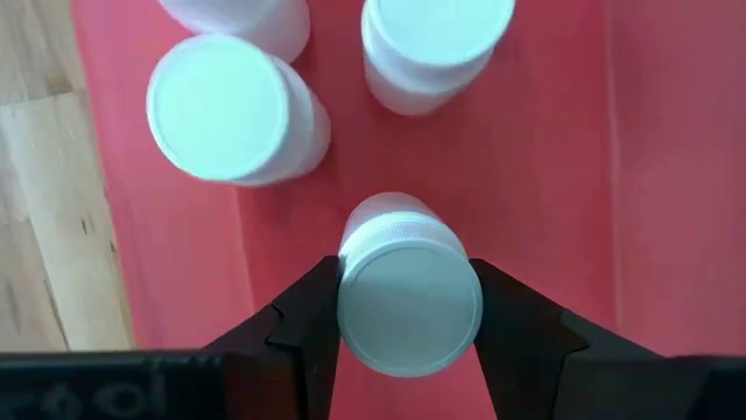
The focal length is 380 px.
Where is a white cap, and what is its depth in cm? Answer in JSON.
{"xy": [410, 291], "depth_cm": 8.7}
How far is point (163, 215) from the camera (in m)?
0.169
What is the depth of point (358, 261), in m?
0.086
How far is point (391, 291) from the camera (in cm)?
8.7
